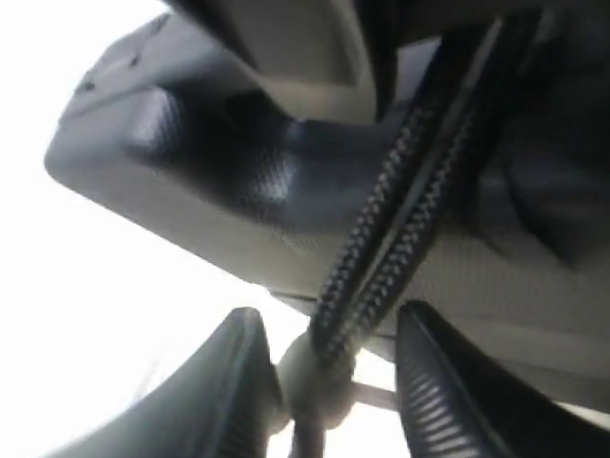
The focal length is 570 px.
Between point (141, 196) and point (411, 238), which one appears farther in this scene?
point (141, 196)

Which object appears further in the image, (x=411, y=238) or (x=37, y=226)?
(x=37, y=226)

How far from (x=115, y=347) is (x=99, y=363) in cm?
1.6

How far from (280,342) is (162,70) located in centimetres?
28.2

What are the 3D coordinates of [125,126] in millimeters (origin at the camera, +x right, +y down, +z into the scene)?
(-46, -26, 147)

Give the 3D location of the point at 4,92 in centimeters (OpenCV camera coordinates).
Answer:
(-19.6, -8.9, 37.9)

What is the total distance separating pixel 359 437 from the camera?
0.314 metres

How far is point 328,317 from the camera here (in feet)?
0.361

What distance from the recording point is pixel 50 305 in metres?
0.416

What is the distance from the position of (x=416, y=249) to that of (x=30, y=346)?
383 mm

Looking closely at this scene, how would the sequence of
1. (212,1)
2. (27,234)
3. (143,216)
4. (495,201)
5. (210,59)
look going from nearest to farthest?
(212,1)
(495,201)
(210,59)
(143,216)
(27,234)

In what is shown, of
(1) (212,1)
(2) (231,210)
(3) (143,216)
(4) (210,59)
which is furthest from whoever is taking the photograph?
(3) (143,216)

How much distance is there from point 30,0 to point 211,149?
1.030ft

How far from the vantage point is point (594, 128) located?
84mm

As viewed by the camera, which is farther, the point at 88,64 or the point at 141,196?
the point at 88,64

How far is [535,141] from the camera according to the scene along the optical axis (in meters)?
0.092

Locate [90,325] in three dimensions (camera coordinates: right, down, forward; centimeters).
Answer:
(-16.1, 7.3, 43.6)

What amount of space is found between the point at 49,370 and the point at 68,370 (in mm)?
14

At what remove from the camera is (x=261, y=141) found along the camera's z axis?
14.8 cm

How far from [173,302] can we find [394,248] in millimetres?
395

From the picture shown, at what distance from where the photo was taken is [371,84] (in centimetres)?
8.2

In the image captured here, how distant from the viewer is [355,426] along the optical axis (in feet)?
1.047

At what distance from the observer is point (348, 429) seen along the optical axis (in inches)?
12.67
